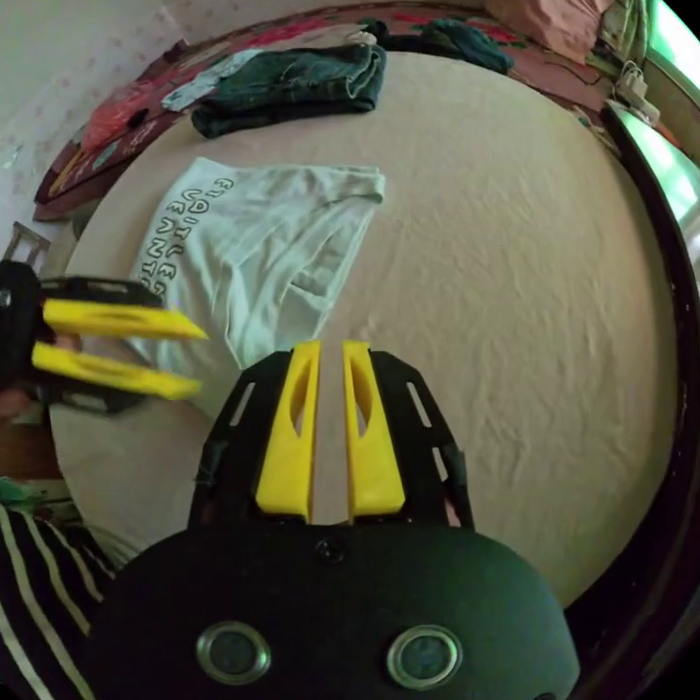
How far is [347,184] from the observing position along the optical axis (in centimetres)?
23.6

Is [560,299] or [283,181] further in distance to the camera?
[283,181]

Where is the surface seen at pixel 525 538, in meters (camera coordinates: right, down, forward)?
(0.133, 0.139, 0.148)

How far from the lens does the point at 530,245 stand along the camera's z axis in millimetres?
196

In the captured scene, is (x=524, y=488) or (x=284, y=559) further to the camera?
(x=524, y=488)

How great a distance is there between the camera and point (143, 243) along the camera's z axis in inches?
10.01

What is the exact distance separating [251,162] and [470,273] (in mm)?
285

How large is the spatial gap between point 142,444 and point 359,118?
1.473ft

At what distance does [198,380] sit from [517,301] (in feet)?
0.898

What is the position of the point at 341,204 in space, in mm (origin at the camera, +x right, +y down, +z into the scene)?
(-6, -136, 231)

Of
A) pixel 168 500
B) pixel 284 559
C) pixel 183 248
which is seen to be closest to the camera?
pixel 284 559

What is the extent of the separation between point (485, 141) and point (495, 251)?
0.159 meters

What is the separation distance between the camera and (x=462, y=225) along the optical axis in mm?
209

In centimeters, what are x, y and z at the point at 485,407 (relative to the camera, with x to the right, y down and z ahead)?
(9.5, 4.0, 17.6)

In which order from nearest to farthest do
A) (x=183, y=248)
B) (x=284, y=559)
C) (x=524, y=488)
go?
(x=284, y=559), (x=524, y=488), (x=183, y=248)

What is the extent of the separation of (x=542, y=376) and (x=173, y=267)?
0.360 metres

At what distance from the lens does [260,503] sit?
0.189 feet

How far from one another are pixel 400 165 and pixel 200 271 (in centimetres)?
23.0

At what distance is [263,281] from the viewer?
224 mm

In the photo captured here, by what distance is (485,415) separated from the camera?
0.572 ft

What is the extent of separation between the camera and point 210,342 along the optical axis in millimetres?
219

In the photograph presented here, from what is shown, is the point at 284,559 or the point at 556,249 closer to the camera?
the point at 284,559

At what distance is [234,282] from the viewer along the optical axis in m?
0.229
